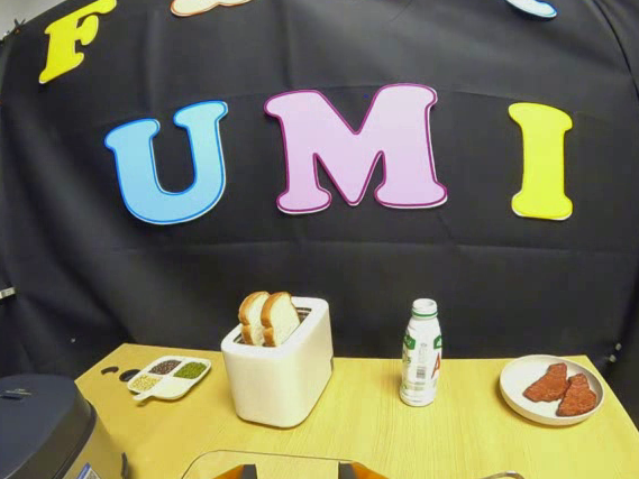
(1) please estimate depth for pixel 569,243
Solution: The camera is 28.8in from pixel 569,243.
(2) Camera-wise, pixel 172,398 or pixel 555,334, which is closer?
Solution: That would be pixel 172,398.
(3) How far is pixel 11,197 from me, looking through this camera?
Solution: Pixel 11,197 sits about 31.3in away.
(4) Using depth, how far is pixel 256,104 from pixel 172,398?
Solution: About 28.1in.
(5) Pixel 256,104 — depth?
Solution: That's 29.7in.
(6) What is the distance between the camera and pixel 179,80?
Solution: 29.5in or so.
